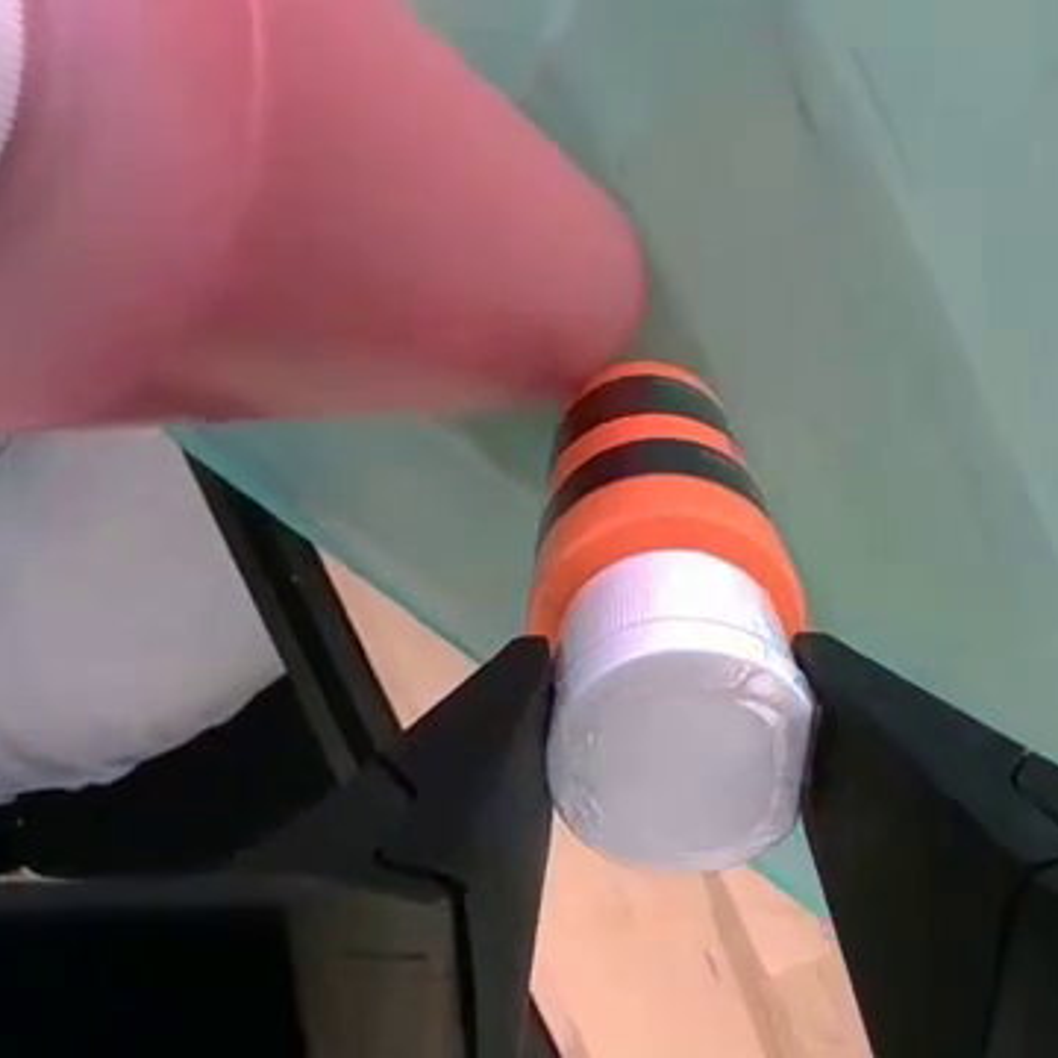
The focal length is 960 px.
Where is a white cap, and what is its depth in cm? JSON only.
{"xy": [680, 692], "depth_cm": 8.8}
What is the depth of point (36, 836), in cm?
53.7
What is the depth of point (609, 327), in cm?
16.9
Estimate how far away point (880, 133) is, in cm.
17.9
